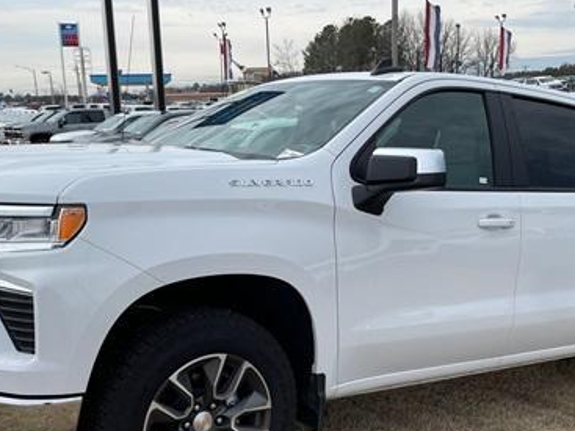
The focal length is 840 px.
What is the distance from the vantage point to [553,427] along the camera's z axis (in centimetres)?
465

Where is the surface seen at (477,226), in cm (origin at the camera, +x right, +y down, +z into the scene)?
(90, 5, 398)

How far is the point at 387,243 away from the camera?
12.1ft

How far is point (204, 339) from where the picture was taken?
128 inches

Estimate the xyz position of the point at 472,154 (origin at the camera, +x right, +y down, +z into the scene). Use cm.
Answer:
(91, -30, 416)

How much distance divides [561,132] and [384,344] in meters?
1.70

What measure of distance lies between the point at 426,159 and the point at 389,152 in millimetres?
156

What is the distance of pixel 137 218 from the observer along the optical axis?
10.2 feet

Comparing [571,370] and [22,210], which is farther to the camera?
[571,370]

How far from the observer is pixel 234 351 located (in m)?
3.33

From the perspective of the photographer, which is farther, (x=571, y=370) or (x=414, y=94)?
(x=571, y=370)

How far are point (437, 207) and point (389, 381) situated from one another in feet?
2.73

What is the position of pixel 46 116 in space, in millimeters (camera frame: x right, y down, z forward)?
(-8381, -3407, 29844)

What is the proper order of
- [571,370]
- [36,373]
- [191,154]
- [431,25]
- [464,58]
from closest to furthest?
[36,373] < [191,154] < [571,370] < [431,25] < [464,58]

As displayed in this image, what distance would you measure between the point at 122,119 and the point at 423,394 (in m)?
14.4

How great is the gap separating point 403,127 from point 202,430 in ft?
5.41

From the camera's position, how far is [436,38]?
2799cm

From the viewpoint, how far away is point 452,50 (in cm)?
5422

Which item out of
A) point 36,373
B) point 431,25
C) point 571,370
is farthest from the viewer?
point 431,25

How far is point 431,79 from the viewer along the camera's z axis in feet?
13.4

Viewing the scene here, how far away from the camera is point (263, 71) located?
69.2 meters

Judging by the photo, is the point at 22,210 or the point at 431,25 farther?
the point at 431,25

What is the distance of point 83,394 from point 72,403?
0.17ft
